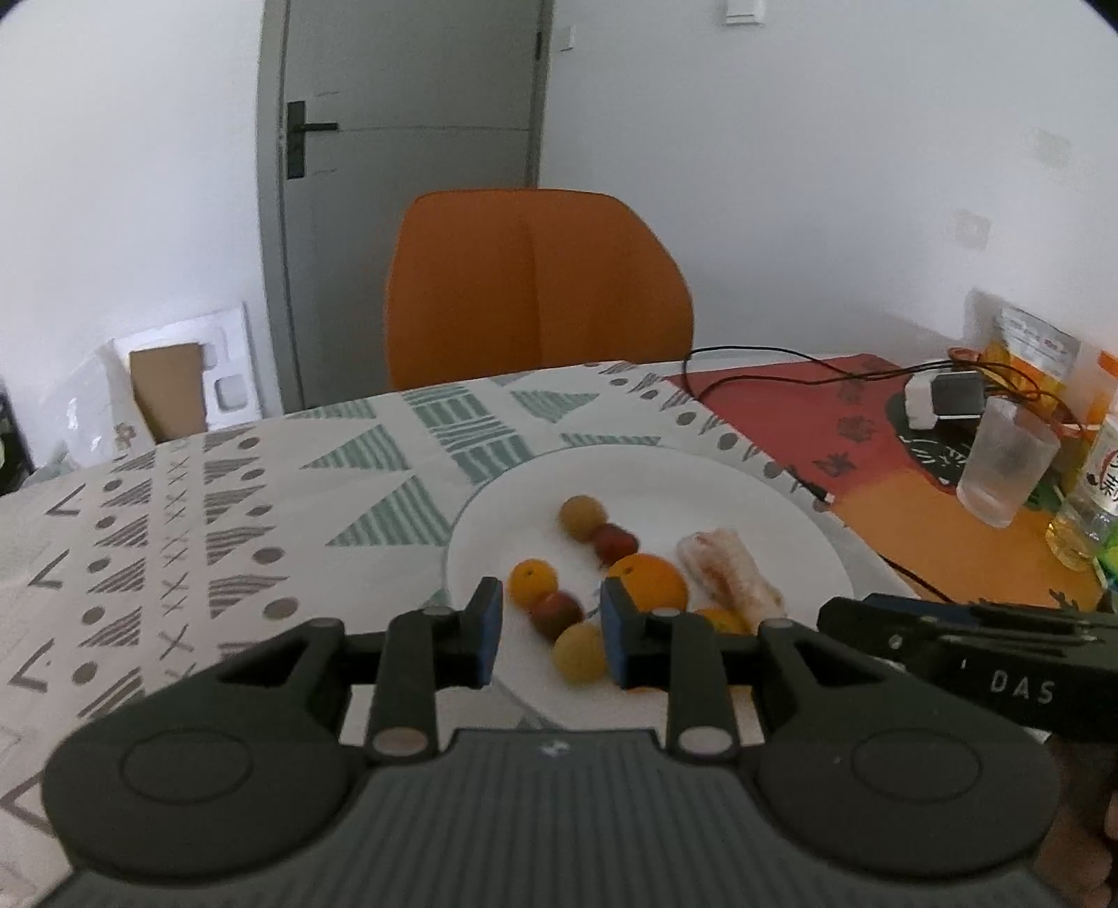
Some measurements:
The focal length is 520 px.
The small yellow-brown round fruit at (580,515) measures 2.4 cm across.
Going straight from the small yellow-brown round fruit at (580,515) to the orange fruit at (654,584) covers 7.5 cm.
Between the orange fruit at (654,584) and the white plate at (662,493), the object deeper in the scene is the white plate.
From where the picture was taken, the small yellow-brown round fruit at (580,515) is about 29.3 cm away.
